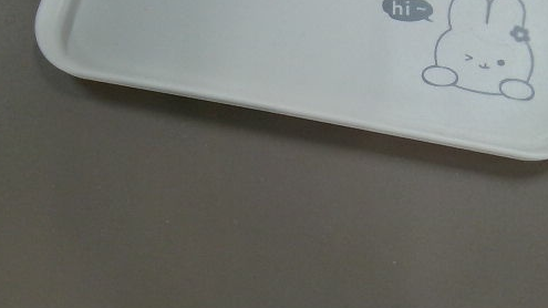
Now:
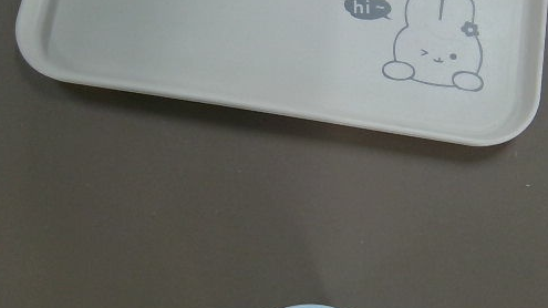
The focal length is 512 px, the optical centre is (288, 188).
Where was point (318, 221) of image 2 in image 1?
[346, 236]
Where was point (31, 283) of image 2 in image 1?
[33, 290]
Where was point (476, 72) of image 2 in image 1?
[527, 80]
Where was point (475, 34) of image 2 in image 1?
[525, 40]
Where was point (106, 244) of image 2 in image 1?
[115, 252]
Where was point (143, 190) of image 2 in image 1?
[158, 195]
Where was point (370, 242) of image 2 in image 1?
[404, 262]
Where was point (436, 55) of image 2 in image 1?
[482, 61]
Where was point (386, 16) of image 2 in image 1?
[428, 18]
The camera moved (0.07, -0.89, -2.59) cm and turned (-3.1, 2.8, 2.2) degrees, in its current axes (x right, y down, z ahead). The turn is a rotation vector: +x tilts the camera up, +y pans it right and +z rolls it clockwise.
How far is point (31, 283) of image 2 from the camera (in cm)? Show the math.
In image 1: (33, 290)
Lens distortion: small
Without the rotation = (33, 290) rotated by (3.1, -2.8, -2.2) degrees = (7, 274)
Parallax in x = 7 - 31 = -24 px
Pixels from centre = 7 - 288 = -281 px
Depth = (focal length * move right - pixels from centre * move ahead) / parallax = (512 * 0.07 - (-281) * (-2.59)) / (-24) = (35.84 - 727.79) / (-24) = -691.95 / (-24) = 28.8 cm
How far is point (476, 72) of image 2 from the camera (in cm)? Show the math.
In image 1: (527, 80)
Lens distortion: small
Without the rotation = (527, 80) rotated by (3.1, -2.8, -2.2) degrees = (495, 45)
Parallax in y = 45 - 72 = -27 px
Pixels from centre = 45 - 188 = -143 px
Depth = (focal length * move down - pixels from centre * move ahead) / parallax = (512 * (-0.89) - (-143) * (-2.59)) / (-27) = (-455.68 - 370.37) / (-27) = -826.05 / (-27) = 30.6 cm
